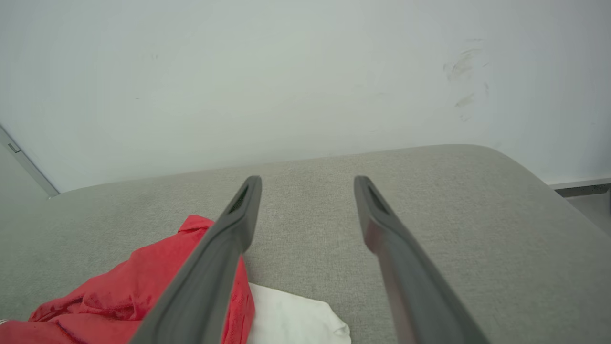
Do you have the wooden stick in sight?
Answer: No.
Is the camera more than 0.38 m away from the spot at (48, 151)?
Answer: Yes.
